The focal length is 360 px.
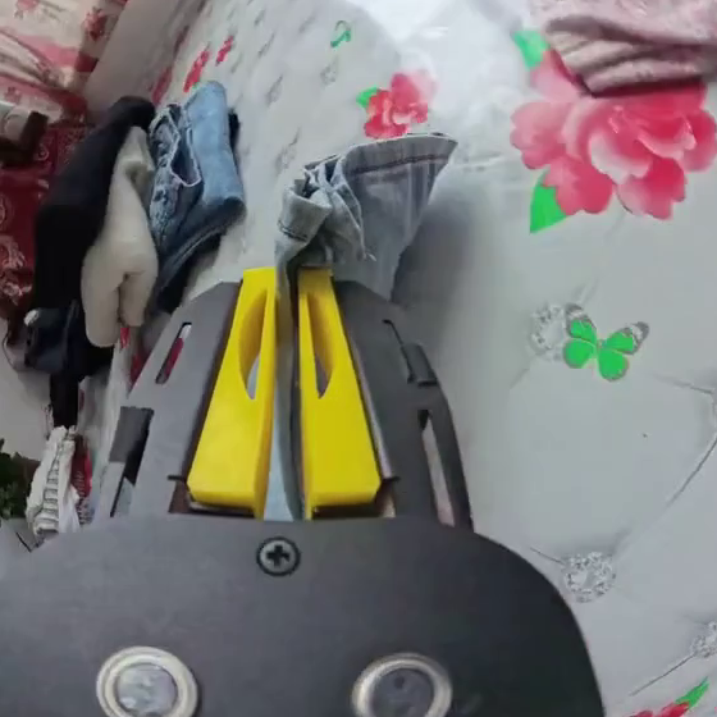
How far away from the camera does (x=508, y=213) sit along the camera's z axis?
0.23 metres

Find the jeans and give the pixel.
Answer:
(359,196)

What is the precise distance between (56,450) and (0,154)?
1.38 meters

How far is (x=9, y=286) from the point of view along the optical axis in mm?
976

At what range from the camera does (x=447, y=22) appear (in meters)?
0.25

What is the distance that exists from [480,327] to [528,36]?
24.2 cm

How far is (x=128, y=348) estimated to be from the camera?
72.7cm

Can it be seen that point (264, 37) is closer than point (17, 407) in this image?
Yes

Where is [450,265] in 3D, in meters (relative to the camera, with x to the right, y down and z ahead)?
(0.070, -0.066, 0.261)

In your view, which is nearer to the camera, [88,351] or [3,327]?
[88,351]

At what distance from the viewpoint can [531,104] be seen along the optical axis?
0.706 feet

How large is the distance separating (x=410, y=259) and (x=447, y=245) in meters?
0.03

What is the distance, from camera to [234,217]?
0.46m

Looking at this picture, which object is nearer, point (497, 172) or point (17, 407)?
point (497, 172)

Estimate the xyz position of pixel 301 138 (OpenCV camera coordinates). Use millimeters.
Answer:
(-60, -265, 378)

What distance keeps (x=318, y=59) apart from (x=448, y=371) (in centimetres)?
42.8

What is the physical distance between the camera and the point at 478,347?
245 millimetres

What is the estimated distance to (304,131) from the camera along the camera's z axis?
0.38 m
